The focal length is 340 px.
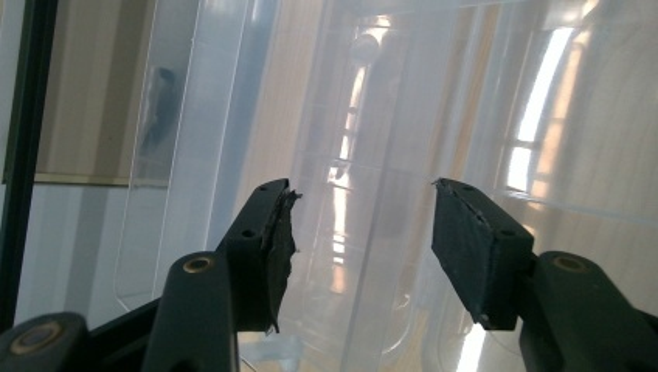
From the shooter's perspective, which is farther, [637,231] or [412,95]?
[412,95]

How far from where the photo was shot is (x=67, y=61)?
1011 mm

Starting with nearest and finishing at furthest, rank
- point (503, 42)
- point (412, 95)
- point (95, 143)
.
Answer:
point (503, 42), point (412, 95), point (95, 143)

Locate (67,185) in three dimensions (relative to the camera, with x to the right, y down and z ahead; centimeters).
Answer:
(-83.3, 0.1, 106.2)

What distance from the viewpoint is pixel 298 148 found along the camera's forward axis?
0.38m

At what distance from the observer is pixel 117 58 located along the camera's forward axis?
1.11 meters

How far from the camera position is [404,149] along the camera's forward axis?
0.30 metres

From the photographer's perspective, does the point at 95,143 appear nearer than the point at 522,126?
No

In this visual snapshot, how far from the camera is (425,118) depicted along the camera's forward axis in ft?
0.95

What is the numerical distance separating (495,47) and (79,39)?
122.3cm

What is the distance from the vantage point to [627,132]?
0.682 feet

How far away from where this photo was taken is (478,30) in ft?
0.87

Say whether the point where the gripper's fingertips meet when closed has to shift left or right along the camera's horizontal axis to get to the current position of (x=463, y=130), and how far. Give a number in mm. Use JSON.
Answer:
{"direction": "right", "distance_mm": 97}

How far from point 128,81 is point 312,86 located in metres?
1.06

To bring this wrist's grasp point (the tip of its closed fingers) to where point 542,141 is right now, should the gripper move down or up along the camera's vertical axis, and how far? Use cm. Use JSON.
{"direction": "up", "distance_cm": 3.2}

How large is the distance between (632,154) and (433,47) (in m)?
0.16

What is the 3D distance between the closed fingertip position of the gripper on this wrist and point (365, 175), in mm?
213

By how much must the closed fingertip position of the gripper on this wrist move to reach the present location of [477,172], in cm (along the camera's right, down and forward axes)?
(10.5, -1.1, 15.0)

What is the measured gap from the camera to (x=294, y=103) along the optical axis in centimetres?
38.5

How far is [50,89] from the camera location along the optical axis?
99.6 centimetres

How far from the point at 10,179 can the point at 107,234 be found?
1.621 ft

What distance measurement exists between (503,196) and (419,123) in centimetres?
9.1

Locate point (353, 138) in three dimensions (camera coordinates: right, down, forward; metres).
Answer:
(0.023, -0.046, 0.334)

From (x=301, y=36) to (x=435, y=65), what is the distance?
0.552ft

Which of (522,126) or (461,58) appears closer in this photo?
(522,126)

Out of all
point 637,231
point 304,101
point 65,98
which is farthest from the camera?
point 65,98

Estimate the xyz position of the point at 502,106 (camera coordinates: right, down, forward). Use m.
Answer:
(0.130, -0.059, 0.253)
